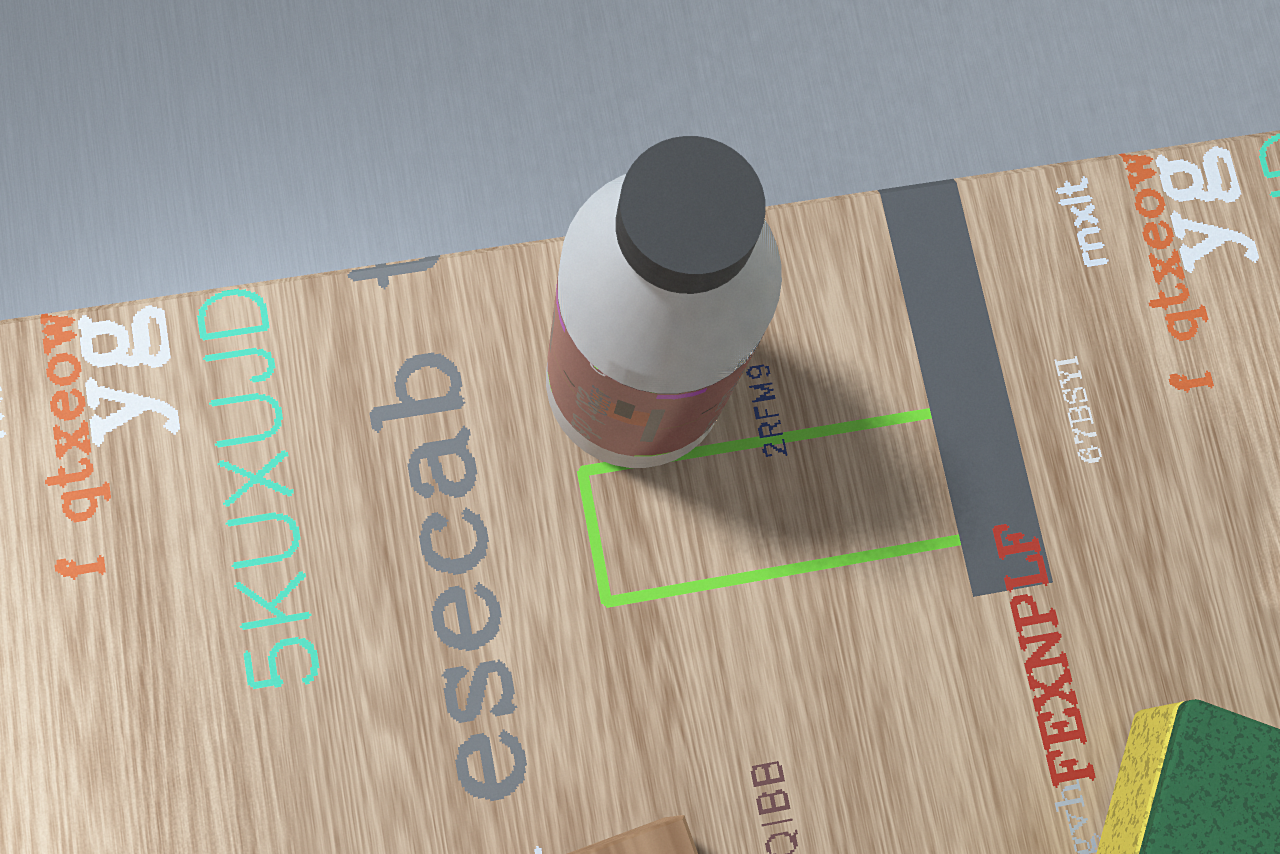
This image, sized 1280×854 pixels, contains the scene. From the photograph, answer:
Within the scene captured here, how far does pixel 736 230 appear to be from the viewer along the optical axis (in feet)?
1.148

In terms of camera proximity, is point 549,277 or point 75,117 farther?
point 75,117

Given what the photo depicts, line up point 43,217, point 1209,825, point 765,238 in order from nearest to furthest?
point 765,238
point 1209,825
point 43,217

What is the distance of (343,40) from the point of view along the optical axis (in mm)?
1455

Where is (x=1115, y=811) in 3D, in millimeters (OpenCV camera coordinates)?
(127, 103, 460)

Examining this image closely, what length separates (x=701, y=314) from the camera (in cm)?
36.9

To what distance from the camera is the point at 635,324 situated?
374mm

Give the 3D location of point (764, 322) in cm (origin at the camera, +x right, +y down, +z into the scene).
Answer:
(2.8, -2.4, 38.8)

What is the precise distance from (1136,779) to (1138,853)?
0.079ft

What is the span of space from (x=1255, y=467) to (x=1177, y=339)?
0.141 ft

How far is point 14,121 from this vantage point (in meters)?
1.413

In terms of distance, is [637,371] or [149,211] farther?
[149,211]

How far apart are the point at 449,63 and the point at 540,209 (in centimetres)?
15.1

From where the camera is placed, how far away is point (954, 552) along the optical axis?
0.481 m

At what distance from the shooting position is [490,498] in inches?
18.62

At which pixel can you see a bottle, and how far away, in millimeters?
[661, 302], 366 millimeters

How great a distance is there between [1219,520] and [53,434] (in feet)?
1.071

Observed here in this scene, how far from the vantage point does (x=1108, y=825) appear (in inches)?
18.15
